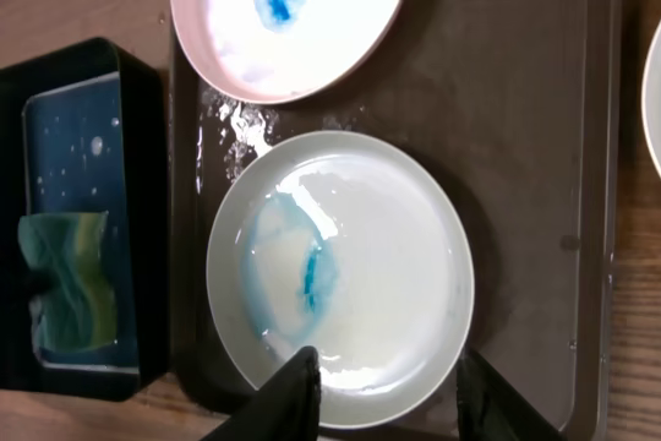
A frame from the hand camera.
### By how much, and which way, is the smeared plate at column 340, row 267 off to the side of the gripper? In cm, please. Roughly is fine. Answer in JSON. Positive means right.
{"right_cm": -3}

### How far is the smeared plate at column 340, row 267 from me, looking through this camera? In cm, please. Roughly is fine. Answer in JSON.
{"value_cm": 26}

